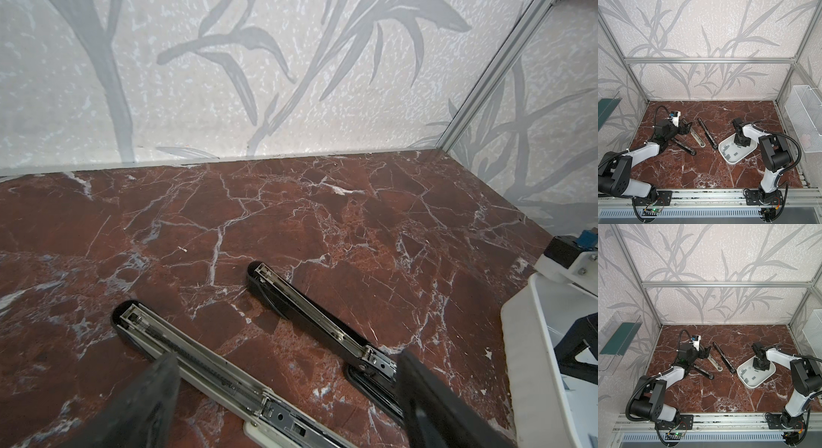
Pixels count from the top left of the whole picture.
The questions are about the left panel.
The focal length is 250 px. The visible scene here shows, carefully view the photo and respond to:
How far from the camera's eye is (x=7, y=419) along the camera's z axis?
16.7 cm

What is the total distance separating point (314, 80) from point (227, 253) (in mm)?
333

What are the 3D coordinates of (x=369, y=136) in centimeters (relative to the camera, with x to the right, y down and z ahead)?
(16.9, -19.9, 61.7)

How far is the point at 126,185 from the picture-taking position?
0.33 meters

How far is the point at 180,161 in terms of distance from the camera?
15.99 inches

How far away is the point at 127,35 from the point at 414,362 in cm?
41.3

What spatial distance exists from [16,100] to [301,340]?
0.42m

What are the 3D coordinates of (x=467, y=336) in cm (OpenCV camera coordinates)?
(21.0, 13.0, 32.6)

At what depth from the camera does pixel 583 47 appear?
21.15 inches

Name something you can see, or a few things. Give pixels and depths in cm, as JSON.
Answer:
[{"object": "staplers", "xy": [216, 370], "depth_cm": 20.0}]

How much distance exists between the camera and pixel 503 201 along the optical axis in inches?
23.98

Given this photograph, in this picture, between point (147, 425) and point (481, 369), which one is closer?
point (147, 425)

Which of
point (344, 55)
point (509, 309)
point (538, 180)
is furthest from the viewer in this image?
point (538, 180)

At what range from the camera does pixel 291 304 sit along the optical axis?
0.26 meters

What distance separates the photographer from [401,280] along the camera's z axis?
356 mm

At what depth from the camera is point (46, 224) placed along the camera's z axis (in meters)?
0.27

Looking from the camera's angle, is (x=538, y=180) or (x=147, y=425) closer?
(x=147, y=425)

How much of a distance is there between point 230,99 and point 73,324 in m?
0.34
